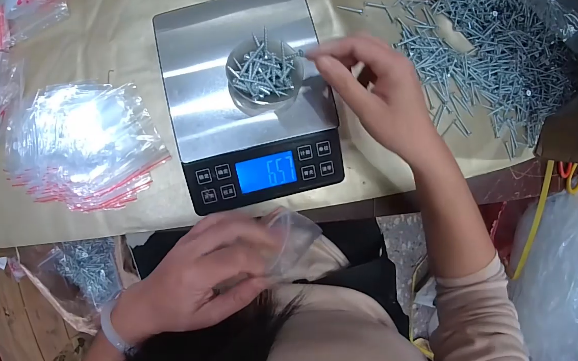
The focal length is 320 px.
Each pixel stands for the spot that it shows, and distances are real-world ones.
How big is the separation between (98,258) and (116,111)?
32.2cm

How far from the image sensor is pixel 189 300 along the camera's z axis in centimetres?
19.9

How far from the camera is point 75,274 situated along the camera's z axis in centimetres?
46.4

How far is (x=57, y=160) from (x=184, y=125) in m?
0.165

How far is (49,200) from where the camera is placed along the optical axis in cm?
29.2

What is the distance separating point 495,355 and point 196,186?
1.097 feet

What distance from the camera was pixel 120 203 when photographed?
311 mm

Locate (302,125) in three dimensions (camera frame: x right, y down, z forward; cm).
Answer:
(1.4, -5.4, 30.5)

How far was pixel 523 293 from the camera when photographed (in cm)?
44.4

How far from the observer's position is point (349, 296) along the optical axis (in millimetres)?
328

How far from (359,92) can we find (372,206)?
0.572 feet

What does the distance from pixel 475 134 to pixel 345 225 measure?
0.224 meters

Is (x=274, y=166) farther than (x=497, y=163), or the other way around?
(x=497, y=163)

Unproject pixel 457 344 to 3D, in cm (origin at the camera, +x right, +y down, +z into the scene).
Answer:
(16.4, 15.4, 23.8)

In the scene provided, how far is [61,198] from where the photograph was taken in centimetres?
29.0

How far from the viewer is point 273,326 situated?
9.49 inches

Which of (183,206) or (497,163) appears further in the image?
(497,163)

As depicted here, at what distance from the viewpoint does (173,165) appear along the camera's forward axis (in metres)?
0.319

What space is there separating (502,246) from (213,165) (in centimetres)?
65.7

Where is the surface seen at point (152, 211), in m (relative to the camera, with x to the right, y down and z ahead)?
(-0.149, 0.034, 0.321)
